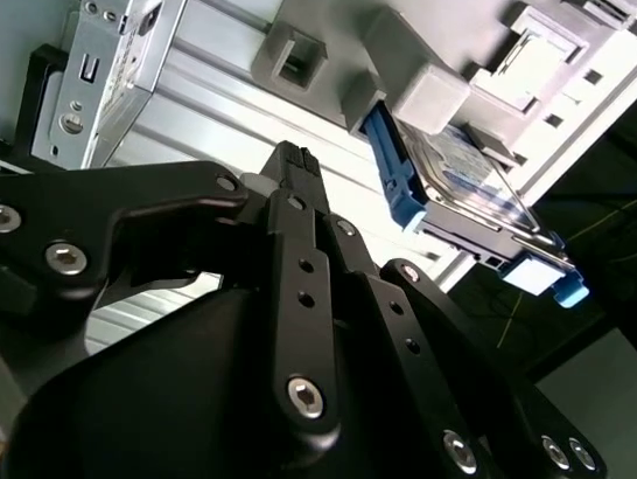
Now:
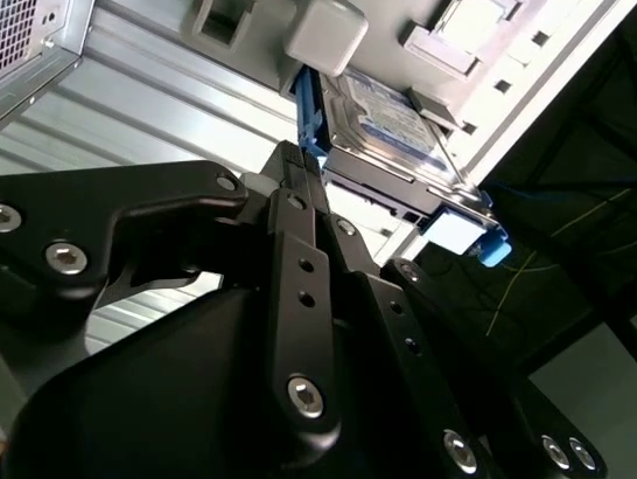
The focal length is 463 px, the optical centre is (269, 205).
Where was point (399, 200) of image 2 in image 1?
[483, 246]
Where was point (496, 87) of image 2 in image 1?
[547, 121]
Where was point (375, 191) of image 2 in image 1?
[462, 238]
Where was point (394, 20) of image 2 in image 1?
[456, 61]
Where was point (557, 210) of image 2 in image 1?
[570, 218]
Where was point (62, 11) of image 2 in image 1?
[141, 53]
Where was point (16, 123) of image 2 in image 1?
hidden
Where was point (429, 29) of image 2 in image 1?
[492, 71]
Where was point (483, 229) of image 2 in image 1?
[562, 273]
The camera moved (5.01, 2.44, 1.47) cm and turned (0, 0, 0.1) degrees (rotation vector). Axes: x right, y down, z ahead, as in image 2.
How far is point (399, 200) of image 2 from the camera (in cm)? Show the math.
Same point in image 1: (483, 246)
Lens distortion: small
With the camera's turn undone = (483, 246) rotated by (0, 0, -0.1) degrees = (483, 246)
Disparity in x = 483 - 399 = 84 px
Pixels from centre = 483 - 269 = 214 px
Depth = (focal length * move right - pixels from centre * move ahead) / disparity = (463 * 5.01 - 214 * 1.47) / 84 = (2319.63 - 314.58) / 84 = 2005.05 / 84 = 23.9 cm
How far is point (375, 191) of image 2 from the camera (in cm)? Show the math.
Same point in image 1: (462, 238)
Lens distortion: small
With the camera's turn undone = (462, 238) rotated by (0, 0, -0.1) degrees = (462, 238)
Disparity in x = 462 - 375 = 87 px
Pixels from centre = 462 - 269 = 193 px
Depth = (focal length * move right - pixels from centre * move ahead) / disparity = (463 * 5.01 - 193 * 1.47) / 87 = (2319.63 - 283.71) / 87 = 2035.92 / 87 = 23.4 cm
